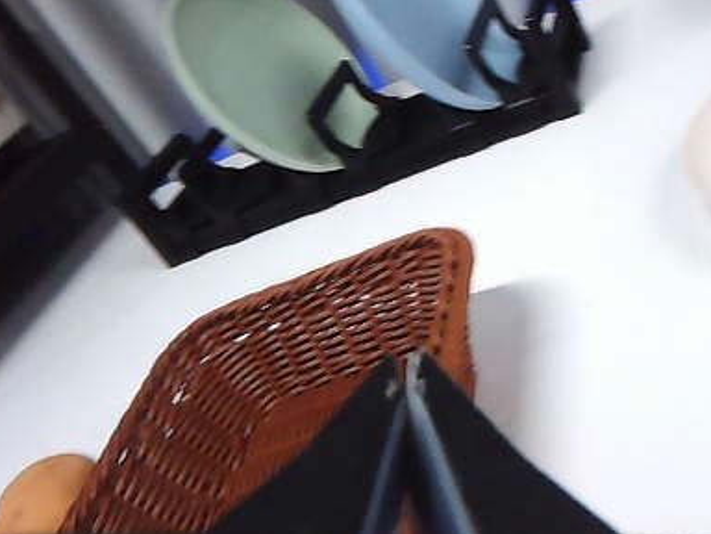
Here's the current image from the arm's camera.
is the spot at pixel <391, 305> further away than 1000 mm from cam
No.
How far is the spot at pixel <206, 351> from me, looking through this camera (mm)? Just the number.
474
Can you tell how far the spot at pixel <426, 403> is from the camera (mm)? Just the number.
110
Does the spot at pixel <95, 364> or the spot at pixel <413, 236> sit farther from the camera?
spot at pixel <95, 364>
